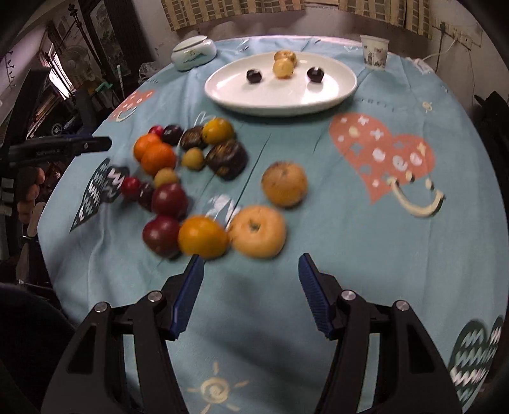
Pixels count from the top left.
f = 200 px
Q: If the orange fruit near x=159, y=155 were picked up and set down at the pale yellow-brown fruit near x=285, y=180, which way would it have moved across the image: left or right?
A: Right
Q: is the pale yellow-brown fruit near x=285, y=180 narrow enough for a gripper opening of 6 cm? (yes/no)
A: Yes
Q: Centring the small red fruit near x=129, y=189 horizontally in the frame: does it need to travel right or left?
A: Right
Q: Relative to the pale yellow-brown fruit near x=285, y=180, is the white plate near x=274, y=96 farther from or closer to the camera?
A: Farther
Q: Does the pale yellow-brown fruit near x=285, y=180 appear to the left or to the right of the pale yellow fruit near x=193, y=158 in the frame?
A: Right
